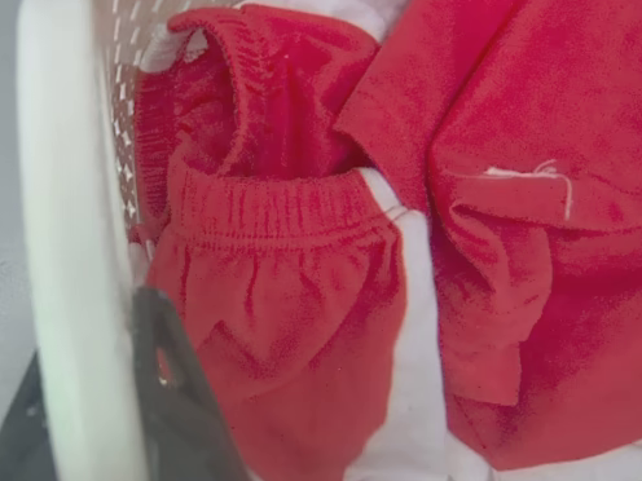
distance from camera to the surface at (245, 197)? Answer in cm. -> 19.2 centimeters
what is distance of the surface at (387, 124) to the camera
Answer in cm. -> 21.7 centimeters
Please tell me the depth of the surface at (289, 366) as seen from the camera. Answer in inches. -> 7.9 inches
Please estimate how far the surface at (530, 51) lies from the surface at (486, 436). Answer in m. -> 0.132 meters
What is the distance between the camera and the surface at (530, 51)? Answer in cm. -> 23.8 centimeters
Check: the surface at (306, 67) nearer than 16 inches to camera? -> Yes
